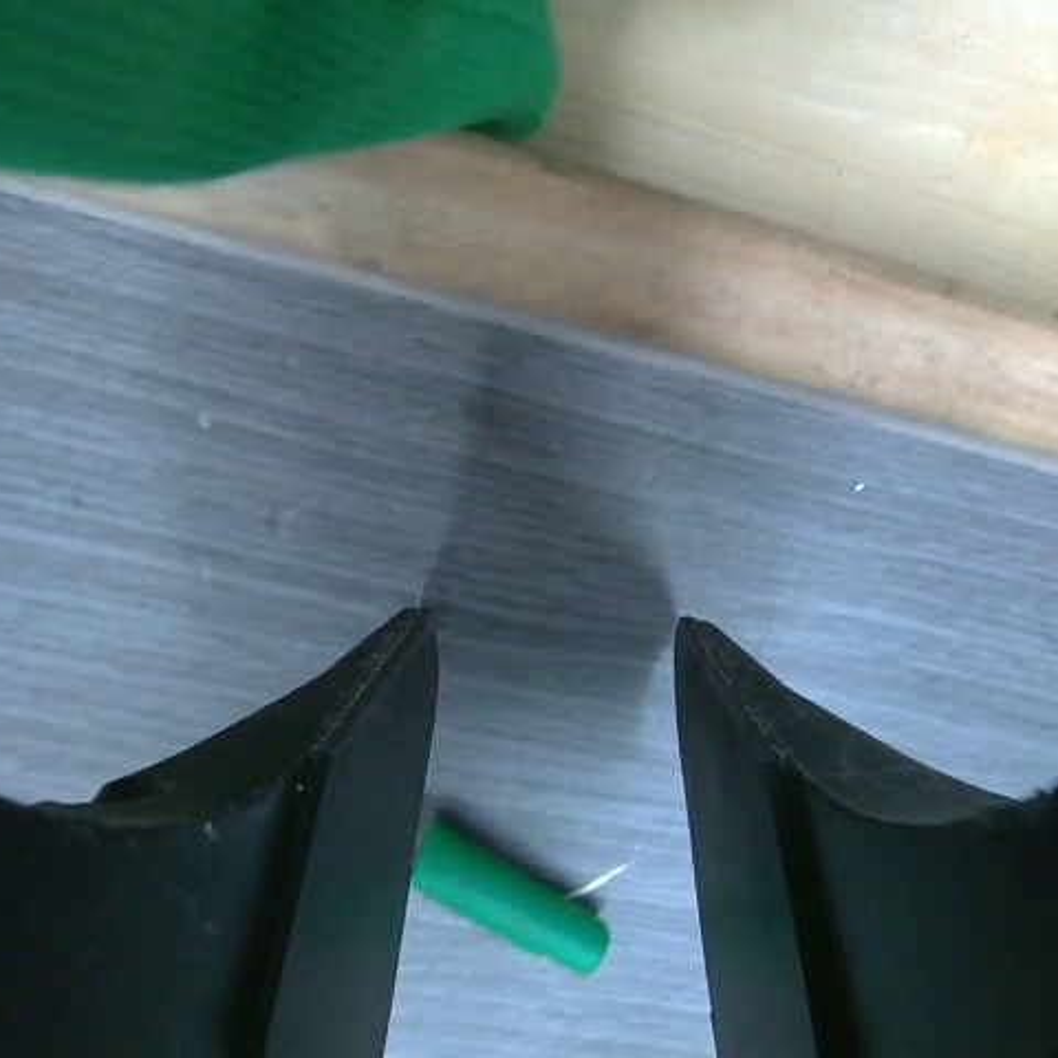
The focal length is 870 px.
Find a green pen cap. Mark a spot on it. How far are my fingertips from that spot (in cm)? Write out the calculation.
Where the fingertips would meet: at (551, 631), depth ≈ 14.9 cm
Green pen cap: at (463, 876), depth ≈ 15.8 cm
Ahead = object depth - fingertip depth = 15.8 - 14.9 = 0.9 cm
Right of the fingertips ≈ -1.6 cm
Down from the fingertips ≈ 4.6 cm
Straight-line distance = √(ahead² + right² + down²) = √(0.9² + (-1.6)² + 4.6²) = 5.0 cm
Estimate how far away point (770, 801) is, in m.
0.079
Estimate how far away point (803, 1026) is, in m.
0.076
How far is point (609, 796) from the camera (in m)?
0.166
